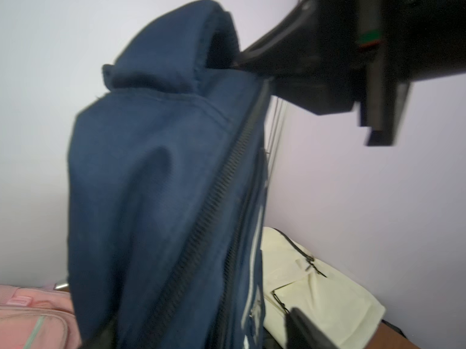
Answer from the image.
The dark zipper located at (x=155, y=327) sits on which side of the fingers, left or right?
left
